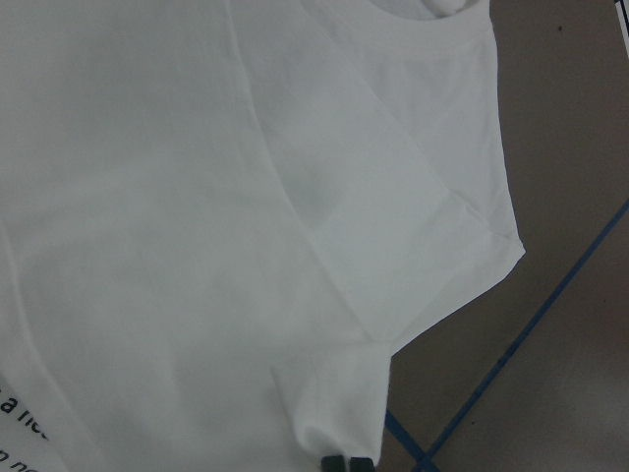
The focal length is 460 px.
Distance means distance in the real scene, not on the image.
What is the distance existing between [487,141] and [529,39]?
0.088m

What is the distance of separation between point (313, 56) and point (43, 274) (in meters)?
0.187

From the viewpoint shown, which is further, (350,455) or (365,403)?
(365,403)

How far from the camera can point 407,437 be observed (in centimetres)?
37.6

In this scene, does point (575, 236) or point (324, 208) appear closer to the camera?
point (324, 208)

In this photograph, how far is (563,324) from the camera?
46.5 cm

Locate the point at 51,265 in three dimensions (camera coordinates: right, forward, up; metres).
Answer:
(-0.129, 0.224, -0.013)

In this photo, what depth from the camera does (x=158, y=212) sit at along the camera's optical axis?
0.243 meters

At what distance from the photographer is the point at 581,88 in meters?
0.408

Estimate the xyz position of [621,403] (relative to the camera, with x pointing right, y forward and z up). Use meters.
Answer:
(0.383, 0.567, -0.206)

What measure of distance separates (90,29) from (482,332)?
36.2cm

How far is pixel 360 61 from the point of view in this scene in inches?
11.28

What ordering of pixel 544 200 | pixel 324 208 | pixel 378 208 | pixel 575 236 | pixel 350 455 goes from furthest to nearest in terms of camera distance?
pixel 575 236 > pixel 544 200 > pixel 378 208 > pixel 324 208 > pixel 350 455

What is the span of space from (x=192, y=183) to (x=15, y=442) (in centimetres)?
15.6

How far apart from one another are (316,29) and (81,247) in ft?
0.582

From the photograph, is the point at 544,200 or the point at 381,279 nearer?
the point at 381,279

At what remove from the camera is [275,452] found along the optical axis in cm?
19.6

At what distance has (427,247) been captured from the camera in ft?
1.133

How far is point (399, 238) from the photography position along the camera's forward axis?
0.329 meters

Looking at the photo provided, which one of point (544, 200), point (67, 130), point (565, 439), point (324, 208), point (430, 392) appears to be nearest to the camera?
point (67, 130)

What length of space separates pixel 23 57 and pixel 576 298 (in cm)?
50.0

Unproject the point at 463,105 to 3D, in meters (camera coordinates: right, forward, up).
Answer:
(0.110, 0.339, 0.099)

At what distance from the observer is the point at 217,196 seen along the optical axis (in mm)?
256
